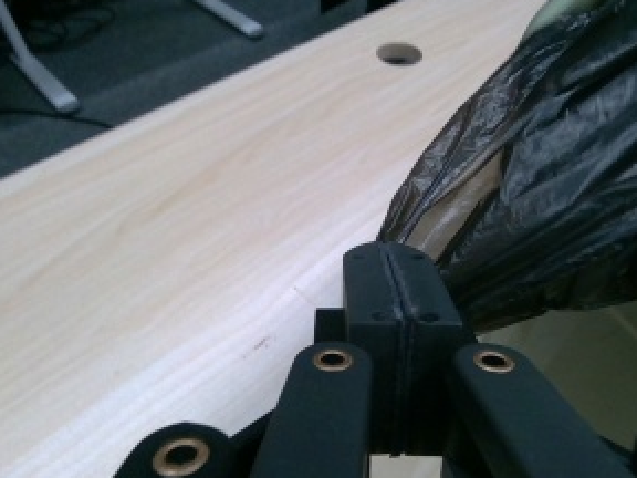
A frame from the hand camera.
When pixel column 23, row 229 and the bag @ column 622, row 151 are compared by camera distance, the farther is pixel column 23, row 229.
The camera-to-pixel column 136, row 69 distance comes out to 175.1cm.
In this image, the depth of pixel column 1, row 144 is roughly 151.4cm.
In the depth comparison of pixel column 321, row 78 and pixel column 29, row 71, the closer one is pixel column 321, row 78.
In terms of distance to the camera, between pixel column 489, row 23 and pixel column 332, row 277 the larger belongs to pixel column 489, row 23.
